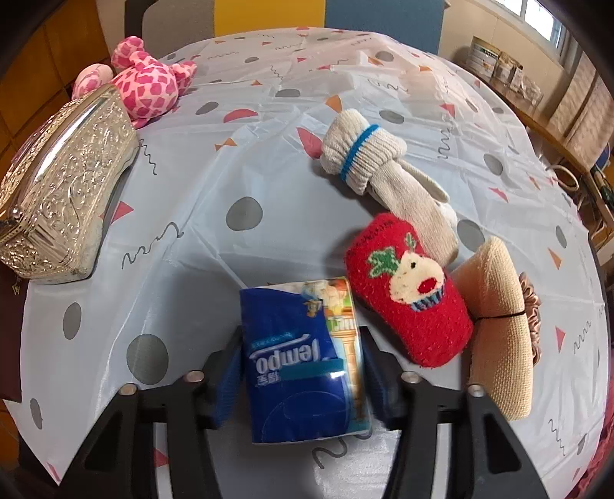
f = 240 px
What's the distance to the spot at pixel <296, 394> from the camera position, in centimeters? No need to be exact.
Its depth is about 8 centimeters.
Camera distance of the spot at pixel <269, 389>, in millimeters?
86 millimeters, roughly.
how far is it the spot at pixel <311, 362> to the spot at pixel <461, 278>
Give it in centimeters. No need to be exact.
I get 11 centimeters.
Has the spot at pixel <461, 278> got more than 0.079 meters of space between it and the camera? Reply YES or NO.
YES
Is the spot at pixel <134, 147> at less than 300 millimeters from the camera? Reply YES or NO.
YES
